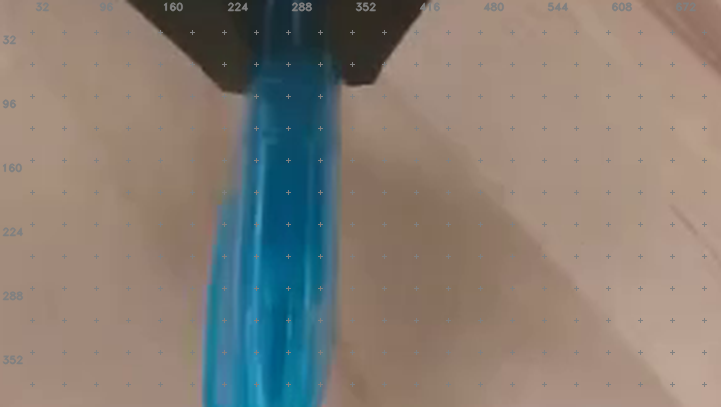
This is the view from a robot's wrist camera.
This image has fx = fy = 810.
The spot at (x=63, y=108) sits 5.3 inches from the camera.
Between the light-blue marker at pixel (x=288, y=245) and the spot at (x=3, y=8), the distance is 3.1 inches.
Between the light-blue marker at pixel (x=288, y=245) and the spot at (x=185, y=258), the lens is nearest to the light-blue marker at pixel (x=288, y=245).
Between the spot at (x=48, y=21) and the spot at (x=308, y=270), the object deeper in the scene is the spot at (x=48, y=21).
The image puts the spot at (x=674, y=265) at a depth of 5.0 inches.
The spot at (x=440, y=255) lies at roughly 5.0 inches from the camera.
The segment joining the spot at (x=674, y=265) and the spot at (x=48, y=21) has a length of 4.4 inches.
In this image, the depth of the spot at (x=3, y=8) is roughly 5.5 inches.
